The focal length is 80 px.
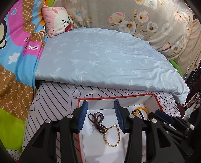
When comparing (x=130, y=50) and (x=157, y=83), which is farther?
(x=130, y=50)

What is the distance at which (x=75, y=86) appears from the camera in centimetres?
25.4

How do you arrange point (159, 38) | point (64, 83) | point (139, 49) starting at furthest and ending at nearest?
point (159, 38)
point (139, 49)
point (64, 83)

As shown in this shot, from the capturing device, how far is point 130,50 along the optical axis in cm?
49.4

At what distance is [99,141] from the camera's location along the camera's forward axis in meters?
0.149

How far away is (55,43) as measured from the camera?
38.9 centimetres

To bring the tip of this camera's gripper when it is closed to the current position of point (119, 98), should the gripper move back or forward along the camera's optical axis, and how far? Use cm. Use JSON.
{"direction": "forward", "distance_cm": 5.3}

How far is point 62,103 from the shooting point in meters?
0.203

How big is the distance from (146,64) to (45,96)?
0.522m

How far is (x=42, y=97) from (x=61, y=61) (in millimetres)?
160

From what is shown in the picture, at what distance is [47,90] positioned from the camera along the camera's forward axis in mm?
218

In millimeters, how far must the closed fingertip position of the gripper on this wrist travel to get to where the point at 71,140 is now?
89

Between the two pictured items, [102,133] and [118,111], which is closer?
[118,111]

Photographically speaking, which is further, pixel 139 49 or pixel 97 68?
pixel 139 49

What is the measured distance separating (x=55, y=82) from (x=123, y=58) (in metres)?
0.335

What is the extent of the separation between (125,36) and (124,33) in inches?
2.50

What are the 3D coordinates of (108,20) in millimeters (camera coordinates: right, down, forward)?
(88, -704, 689)

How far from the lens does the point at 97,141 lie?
0.489ft

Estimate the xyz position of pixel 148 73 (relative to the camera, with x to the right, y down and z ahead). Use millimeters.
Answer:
(239, -42, 330)

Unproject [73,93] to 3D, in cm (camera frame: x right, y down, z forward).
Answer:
(-8.6, 3.9, 23.2)

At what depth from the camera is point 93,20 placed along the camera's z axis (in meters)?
0.685

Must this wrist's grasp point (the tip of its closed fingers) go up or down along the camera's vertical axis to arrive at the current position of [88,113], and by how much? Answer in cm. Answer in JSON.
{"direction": "down", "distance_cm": 5.3}

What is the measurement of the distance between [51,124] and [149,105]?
0.901ft

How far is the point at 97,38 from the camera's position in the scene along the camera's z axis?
538 millimetres

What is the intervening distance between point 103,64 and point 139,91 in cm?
17.9

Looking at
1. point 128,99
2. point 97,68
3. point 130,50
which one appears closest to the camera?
point 128,99

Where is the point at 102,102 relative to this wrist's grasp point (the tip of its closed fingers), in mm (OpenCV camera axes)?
(5, 15, 51)
